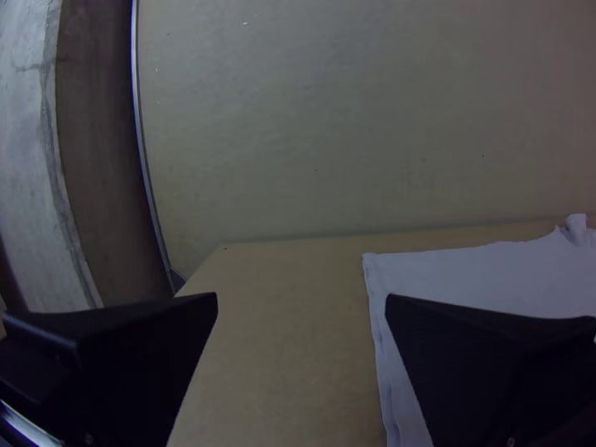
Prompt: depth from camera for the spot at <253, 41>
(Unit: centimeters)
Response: Its depth is about 48.5 cm.

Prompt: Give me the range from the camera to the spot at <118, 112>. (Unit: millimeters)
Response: Close to 524 mm.

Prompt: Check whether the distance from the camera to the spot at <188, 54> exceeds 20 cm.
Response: yes

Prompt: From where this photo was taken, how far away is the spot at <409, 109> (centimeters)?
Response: Roughly 49.7 cm from the viewpoint.

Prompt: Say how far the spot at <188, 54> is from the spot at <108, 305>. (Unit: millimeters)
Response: Estimated: 561 mm.

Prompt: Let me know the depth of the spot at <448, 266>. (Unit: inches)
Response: Close to 13.9 in.

